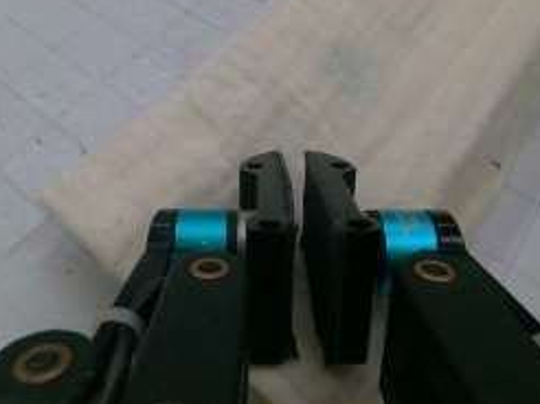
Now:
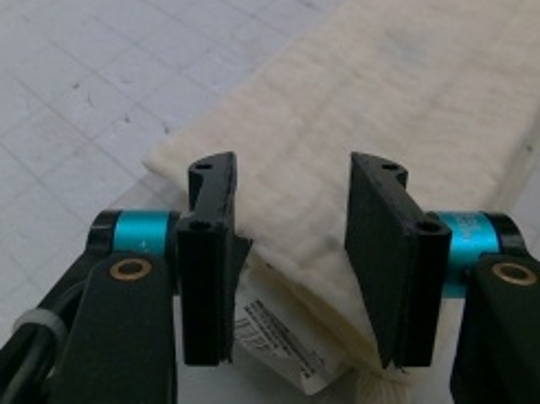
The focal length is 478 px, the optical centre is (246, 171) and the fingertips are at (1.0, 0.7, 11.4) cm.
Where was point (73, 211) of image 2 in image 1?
out of view
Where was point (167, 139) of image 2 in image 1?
[68, 169]
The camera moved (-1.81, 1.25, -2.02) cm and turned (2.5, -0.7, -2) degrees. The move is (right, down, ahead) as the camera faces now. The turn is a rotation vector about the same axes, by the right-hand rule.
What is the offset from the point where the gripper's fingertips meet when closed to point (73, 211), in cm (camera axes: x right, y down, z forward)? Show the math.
In image 1: out of view, so can't triangulate
Estimated depth ≈ 13.6 cm
Right of the camera = (x − centre x) × depth ÷ focal length = (73 − 246) × 13.6 ÷ 478 = -4.9 cm
Down from the camera = (y − centre y) × depth ÷ focal length = (211 − 171) × 13.6 ÷ 478 = 1.1 cm
From the fingertips = (right, down, depth) − fingertips = (-4.9, 1.1, 13.6) − (1.0, 0.7, 11.4) = (-5.9, 0.4, 2.2) cm
Between the fingers? no
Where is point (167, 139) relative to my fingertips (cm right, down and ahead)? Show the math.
In image 1: (68, 169)
Lens distortion: small
Corrected for the turn = (68, 169) rotated by (-2.5, 0.7, 2) degrees = (74, 184)
Shift in x = 74 − 167 = -93 px
Pixels from centre = 74 − 246 = -172 px
Depth = (focal length × move right − pixels from centre × move ahead) ÷ shift = (478 × (-1.81) − (-172) × (-2.02)) ÷ (-93) = (-865.18 − 347.44) ÷ (-93) = -1212.62 ÷ (-93) = 13.0 cm
Right of the camera = (x − centre x) × depth ÷ focal length = (167 − 246) × 13.0 ÷ 478 = -2.1 cm
Down from the camera = (y − centre y) × depth ÷ focal length = (139 − 171) × 13.0 ÷ 478 = -0.9 cm
From the fingertips = (right, down, depth) − fingertips = (-2.1, -0.9, 13.0) − (1.0, 0.7, 11.4) = (-3.1, -1.6, 1.6) cm
Between the fingers? no
